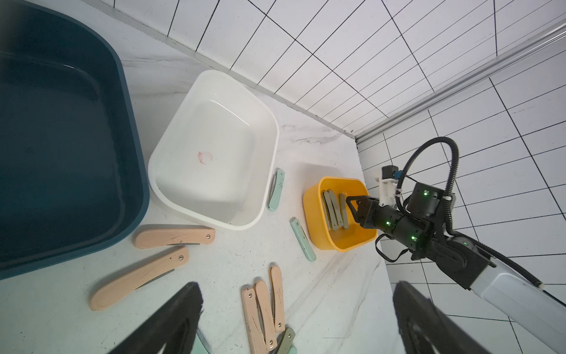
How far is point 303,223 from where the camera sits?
46.4 centimetres

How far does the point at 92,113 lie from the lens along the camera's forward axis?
0.831 feet

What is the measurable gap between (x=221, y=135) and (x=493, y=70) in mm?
794

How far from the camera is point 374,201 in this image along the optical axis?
17.70 inches

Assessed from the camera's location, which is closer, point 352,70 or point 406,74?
point 352,70

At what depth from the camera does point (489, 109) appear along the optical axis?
0.599 meters

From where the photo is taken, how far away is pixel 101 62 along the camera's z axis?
0.801 ft

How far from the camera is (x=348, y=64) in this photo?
525 millimetres

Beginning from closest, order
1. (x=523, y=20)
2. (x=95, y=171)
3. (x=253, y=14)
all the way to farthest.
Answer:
1. (x=95, y=171)
2. (x=253, y=14)
3. (x=523, y=20)

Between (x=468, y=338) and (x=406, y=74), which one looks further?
(x=406, y=74)

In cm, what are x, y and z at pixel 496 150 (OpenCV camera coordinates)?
(59.0, -7.6, 57.6)

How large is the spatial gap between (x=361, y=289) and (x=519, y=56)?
0.747 meters

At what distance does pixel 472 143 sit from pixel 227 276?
767 millimetres

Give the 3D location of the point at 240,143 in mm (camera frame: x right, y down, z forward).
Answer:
(-107, -65, 407)

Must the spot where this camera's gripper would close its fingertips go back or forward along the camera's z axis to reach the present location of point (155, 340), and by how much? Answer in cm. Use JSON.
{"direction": "back", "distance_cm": 2.8}

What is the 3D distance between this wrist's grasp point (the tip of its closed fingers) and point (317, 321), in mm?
388

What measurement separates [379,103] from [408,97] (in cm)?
10.1

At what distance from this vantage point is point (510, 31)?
507mm

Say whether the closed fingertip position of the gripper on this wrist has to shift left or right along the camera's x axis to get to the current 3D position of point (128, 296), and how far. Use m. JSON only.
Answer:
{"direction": "left", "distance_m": 0.191}

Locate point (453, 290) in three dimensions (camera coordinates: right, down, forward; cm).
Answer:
(48.3, 31.7, 59.8)

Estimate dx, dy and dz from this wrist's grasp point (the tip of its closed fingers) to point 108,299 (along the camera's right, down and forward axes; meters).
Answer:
(-0.198, 0.072, 0.118)

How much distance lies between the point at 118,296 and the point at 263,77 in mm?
488

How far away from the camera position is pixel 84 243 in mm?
215

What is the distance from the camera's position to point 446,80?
0.645 meters

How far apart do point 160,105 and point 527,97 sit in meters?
0.892

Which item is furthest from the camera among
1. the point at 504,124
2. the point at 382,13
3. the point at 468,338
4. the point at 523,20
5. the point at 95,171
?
the point at 504,124

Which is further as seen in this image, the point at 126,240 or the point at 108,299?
the point at 126,240
